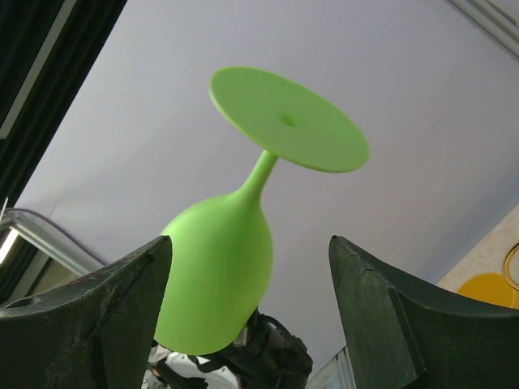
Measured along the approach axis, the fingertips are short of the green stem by 0.033 metres.
